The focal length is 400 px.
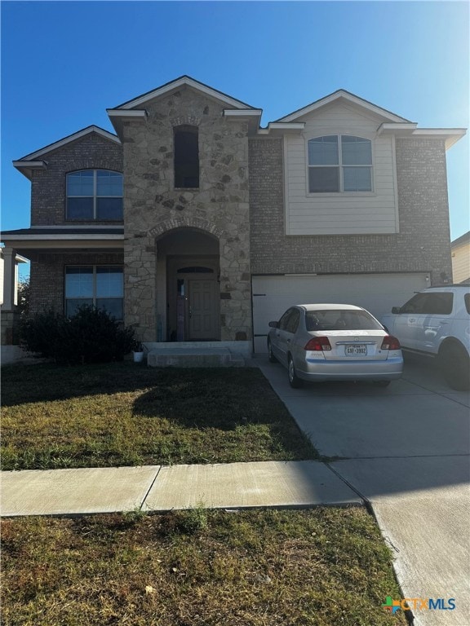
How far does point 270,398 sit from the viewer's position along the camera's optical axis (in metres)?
6.69

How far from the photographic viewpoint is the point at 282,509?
128 inches

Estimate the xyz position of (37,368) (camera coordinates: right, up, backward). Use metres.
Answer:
(-5.00, -1.41, -10.19)

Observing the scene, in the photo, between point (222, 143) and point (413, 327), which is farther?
point (222, 143)

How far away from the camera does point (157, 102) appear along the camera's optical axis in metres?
12.0

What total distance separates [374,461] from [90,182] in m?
13.8

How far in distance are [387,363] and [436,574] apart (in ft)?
14.8

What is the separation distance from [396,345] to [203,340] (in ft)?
27.6

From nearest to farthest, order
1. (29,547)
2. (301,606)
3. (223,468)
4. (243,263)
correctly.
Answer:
(301,606) → (29,547) → (223,468) → (243,263)

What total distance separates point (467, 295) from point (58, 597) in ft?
24.3

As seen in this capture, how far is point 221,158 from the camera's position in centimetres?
1198

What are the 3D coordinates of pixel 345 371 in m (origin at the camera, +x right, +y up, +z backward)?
(1.82, -0.96, -6.64)

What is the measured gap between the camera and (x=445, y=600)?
2326mm

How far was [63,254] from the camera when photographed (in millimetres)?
13711

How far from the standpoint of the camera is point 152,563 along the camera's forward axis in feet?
8.42

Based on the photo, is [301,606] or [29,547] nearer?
[301,606]

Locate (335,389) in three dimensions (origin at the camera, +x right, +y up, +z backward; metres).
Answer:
(1.86, -1.41, -7.43)

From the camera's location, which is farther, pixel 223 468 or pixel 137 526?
pixel 223 468

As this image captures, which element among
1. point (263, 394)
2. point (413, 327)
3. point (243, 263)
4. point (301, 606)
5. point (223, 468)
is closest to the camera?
point (301, 606)

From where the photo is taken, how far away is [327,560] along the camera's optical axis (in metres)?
2.61

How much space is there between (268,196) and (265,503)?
417 inches

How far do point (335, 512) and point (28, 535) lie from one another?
7.55 feet

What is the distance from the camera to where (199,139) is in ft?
39.4
